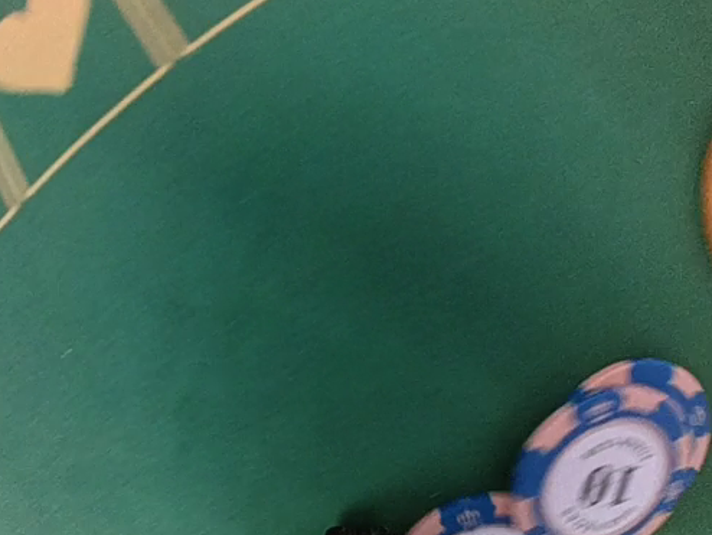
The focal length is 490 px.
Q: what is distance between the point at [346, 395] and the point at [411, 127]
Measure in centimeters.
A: 4.9
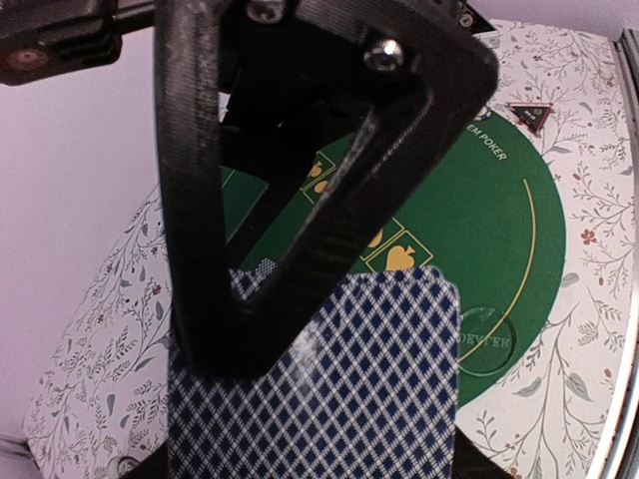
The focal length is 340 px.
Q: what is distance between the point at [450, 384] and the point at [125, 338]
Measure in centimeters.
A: 46.6
